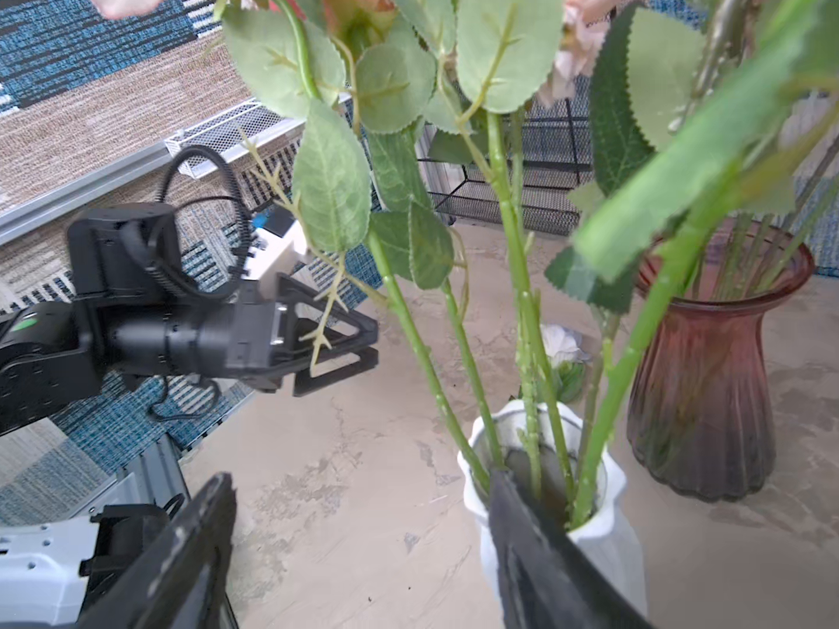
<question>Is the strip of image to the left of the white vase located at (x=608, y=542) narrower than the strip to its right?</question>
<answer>no</answer>
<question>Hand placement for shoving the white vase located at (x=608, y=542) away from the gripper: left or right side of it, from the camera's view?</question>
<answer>left</answer>
